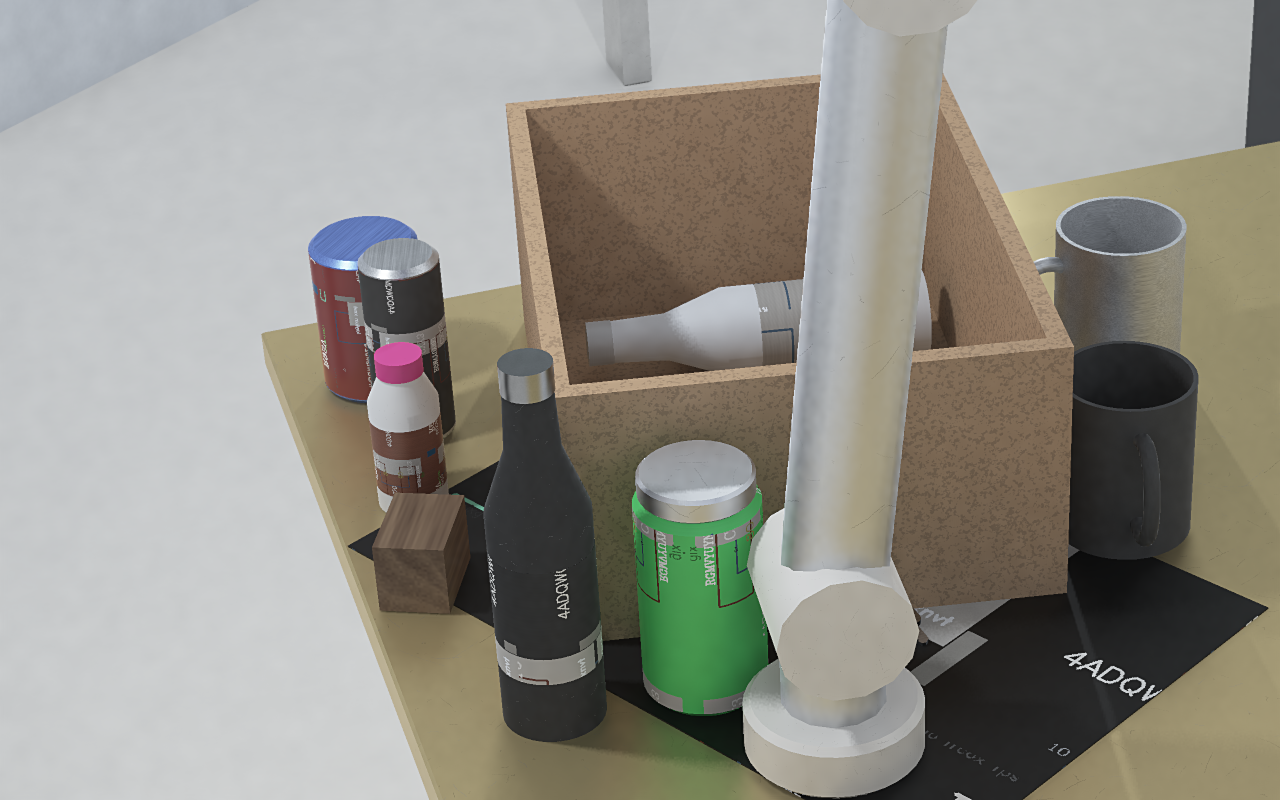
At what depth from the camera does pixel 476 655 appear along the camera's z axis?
166.9 cm

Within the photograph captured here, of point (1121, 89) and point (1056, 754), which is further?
point (1121, 89)

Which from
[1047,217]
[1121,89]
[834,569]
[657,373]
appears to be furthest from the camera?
[1121,89]

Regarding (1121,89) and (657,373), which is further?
(1121,89)

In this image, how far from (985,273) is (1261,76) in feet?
7.635

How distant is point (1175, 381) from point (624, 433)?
0.360 meters

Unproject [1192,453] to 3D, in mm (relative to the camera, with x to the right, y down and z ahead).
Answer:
(334, 32, 1706)

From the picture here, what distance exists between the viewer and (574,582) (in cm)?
154.6

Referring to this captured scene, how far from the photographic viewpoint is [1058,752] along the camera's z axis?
1.560m

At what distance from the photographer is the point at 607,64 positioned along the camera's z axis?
4.553 m

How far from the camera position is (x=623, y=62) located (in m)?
4.451

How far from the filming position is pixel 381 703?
122.36 inches

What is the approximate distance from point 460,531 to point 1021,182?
2.509 m

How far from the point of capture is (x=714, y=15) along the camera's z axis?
4.701 meters

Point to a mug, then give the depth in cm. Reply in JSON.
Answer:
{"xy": [1131, 449], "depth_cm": 167.6}

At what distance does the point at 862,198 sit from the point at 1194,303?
26.57 inches

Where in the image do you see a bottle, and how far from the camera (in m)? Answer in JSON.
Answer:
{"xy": [405, 425], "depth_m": 1.765}

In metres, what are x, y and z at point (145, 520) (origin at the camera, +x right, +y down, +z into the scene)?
(-0.606, 0.148, 3.455)

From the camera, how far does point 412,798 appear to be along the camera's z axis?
2.962m
